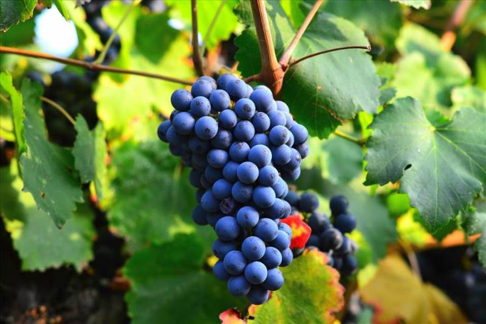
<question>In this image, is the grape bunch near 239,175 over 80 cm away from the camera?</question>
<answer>no</answer>
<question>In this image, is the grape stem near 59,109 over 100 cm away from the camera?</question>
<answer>no</answer>
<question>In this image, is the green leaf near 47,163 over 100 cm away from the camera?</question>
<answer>no</answer>
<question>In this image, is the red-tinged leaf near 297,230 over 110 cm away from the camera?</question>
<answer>no</answer>
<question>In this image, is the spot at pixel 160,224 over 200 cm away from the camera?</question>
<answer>no</answer>
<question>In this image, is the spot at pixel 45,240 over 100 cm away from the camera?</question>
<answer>no</answer>
